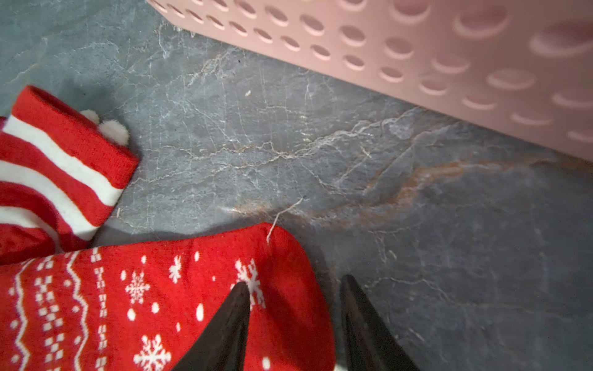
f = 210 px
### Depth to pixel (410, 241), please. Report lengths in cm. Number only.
9.4

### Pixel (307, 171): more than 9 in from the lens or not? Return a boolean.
false

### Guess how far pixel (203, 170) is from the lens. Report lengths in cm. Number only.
13.0

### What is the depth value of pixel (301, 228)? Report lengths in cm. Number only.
10.9

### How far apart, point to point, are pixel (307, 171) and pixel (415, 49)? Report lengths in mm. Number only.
65

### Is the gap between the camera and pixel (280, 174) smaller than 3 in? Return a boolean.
false

